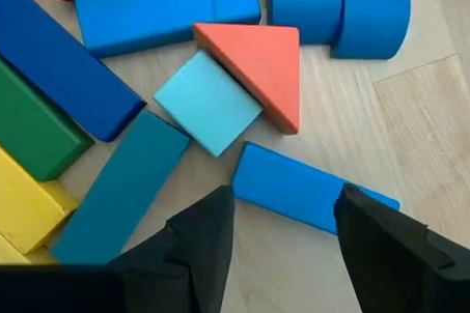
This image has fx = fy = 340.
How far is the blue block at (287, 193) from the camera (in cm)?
14.5
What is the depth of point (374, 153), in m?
0.17
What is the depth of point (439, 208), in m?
0.17
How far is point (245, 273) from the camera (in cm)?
16.0
